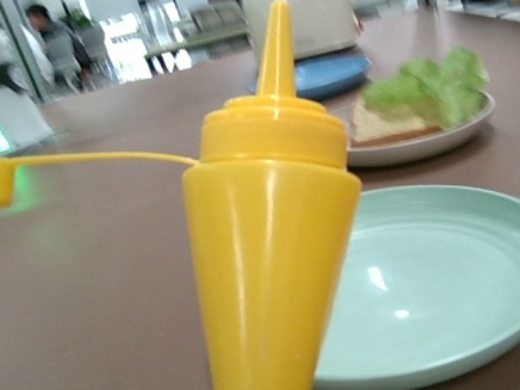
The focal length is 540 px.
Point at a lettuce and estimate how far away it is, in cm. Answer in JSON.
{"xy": [442, 93], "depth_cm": 53.5}
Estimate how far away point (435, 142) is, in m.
0.480
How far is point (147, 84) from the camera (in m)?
1.400
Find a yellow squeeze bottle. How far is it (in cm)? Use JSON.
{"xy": [271, 191], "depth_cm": 11.8}
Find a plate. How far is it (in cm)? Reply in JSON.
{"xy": [454, 268], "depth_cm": 32.1}
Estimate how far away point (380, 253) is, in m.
0.355
